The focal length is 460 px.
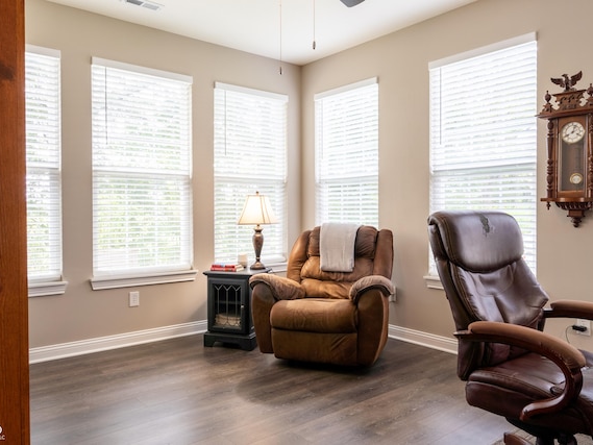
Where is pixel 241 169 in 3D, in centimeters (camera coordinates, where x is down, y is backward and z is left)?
(-53, -462, 55)

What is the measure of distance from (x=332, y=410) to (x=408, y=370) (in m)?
0.87

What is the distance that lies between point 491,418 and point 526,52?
2.43m

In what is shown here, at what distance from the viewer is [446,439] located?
2270 millimetres

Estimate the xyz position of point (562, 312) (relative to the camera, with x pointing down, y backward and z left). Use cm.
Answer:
(42, -212, -123)

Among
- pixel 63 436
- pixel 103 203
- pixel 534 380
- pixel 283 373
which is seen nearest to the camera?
pixel 534 380

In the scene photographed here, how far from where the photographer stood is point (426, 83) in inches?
151

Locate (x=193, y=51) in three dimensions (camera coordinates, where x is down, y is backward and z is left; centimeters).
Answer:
(-158, -430, 95)

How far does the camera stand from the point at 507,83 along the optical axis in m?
3.33

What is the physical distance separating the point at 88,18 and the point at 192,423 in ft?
10.4

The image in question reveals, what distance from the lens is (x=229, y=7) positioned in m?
3.65

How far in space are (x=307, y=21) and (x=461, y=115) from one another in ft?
4.89

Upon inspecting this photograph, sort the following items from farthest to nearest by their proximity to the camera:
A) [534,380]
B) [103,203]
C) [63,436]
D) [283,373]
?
[103,203], [283,373], [63,436], [534,380]

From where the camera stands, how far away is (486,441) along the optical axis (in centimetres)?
224

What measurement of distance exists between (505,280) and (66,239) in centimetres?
316

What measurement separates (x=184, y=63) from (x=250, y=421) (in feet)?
10.4

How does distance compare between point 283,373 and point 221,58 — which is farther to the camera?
point 221,58

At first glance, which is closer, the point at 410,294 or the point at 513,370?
the point at 513,370

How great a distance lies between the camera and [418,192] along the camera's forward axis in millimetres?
3939

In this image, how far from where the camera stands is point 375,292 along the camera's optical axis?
10.3 feet

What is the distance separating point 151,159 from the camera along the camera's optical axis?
4075 millimetres

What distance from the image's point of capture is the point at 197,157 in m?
4.31

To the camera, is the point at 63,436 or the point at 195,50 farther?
the point at 195,50
